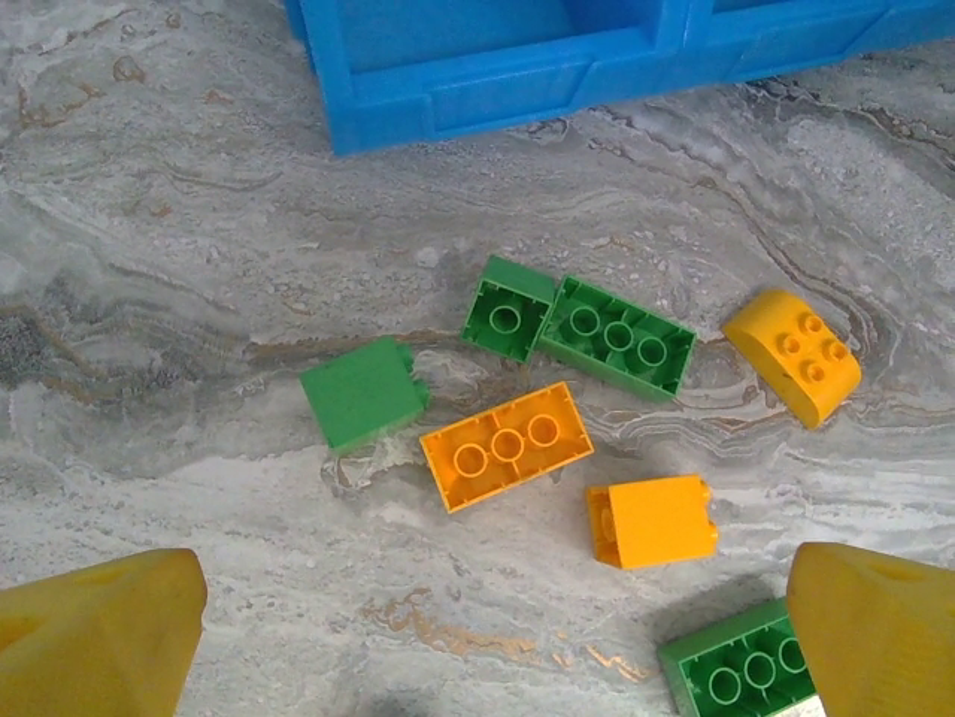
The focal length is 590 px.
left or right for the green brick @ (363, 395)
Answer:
It's left for the green brick @ (363, 395).
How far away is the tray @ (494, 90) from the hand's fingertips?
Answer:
It measures 20.6 centimetres.
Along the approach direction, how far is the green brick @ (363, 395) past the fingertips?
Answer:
12.5 centimetres.
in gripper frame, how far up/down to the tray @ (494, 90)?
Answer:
For the arm to point straight at the tray @ (494, 90), its up/down shift in the gripper's own frame is 6.8 centimetres up.
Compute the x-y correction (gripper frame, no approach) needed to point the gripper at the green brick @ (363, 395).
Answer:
In the end effector's frame, pointing the fingers straight at the green brick @ (363, 395) calls for a shift of 4.9 centimetres to the left and 3.6 centimetres down.
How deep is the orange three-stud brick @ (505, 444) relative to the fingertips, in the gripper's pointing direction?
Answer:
Estimated 13.2 centimetres.
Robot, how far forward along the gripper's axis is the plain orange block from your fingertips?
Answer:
It's 10.8 centimetres.
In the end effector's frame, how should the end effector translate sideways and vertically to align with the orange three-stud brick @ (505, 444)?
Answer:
The gripper should go 0.5 centimetres to the right and 6.3 centimetres down.
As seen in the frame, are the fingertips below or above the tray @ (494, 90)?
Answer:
The fingertips appear below the tray @ (494, 90) in the frame.
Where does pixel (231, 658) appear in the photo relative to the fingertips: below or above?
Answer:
Pixel (231, 658) appears below the fingertips in the photo.
